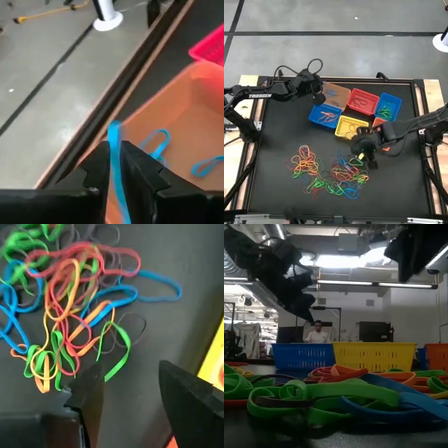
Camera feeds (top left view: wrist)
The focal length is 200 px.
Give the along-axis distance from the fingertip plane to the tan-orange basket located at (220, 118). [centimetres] 13.0
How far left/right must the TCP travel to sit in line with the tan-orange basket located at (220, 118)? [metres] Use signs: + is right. +0.138
